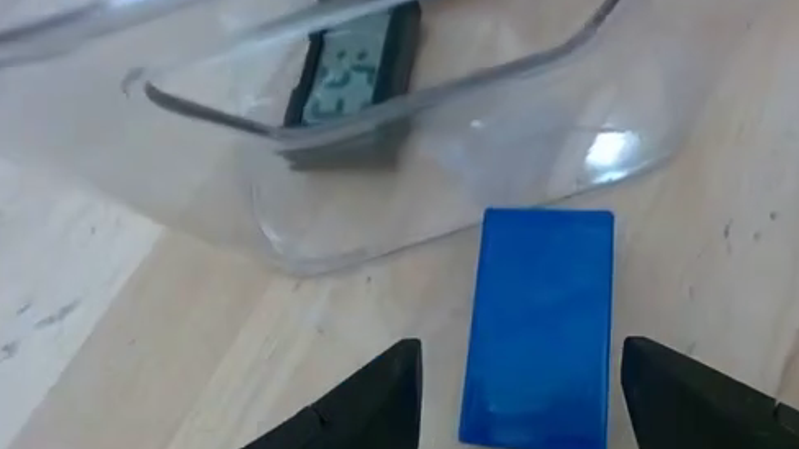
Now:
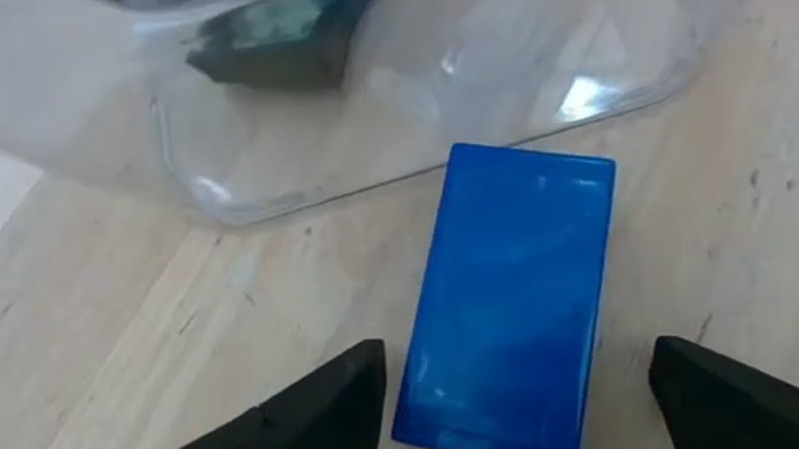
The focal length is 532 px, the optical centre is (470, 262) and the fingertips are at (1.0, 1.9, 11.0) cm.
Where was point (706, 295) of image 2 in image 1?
[689, 325]
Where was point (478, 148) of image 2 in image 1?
[507, 211]
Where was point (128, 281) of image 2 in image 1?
[226, 318]
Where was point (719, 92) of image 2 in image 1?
[698, 163]
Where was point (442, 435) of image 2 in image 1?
[494, 432]
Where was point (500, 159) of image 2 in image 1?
[524, 219]
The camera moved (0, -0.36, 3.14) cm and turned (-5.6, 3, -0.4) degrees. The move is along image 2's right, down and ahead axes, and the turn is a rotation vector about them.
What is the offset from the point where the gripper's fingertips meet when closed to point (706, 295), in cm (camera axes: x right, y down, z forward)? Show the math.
Match in image 1: (689, 325)
Lens distortion: small
Corrected for the turn = (689, 325) rotated by (5.6, -3, 0.4) degrees = (655, 273)
Shift in x = 655 − 706 = -51 px
Pixels from centre = 655 − 470 = 185 px
Depth = (focal length × move right − pixels from centre × move ahead) / shift = (532 × 0 − 185 × 3.14) / (-51) = (0 − 580.9) / (-51) = -580.9 / (-51) = 11.4 cm
Right of the camera = (x − centre x) × depth / focal length = (706 − 470) × 11.4 / 532 = 5.1 cm
Down from the camera = (y − centre y) × depth / focal length = (295 − 262) × 11.4 / 532 = 0.7 cm
Offset = (right, down, depth) − fingertips = (5.1, 0.7, 11.4) − (1.0, 1.9, 11.0) = (4.1, -1.2, 0.4) cm
Would closing now pinch that exact spot? maybe
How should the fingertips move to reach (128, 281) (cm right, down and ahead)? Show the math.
Match in image 1: (226, 318)
Lens distortion: small
Corrected for the turn = (226, 318) rotated by (5.6, -3, 0.4) degrees = (193, 265)
Shift in x = 193 − 128 = 65 px
Pixels from centre = 193 − 470 = -277 px
Depth = (focal length × move right − pixels from centre × move ahead) / shift = (532 × 0 − (-277) × 3.14) / 65 = (0 − (-869.78)) / 65 = 869.78 / 65 = 13.4 cm
Right of the camera = (x − centre x) × depth / focal length = (128 − 470) × 13.4 / 532 = -8.6 cm
Down from the camera = (y − centre y) × depth / focal length = (281 − 262) × 13.4 / 532 = 0.5 cm
Offset = (right, down, depth) − fingertips = (-8.6, 0.5, 13.4) − (1.0, 1.9, 11.0) = (-9.6, -1.4, 2.4) cm
Would closing now pinch that exact spot? no
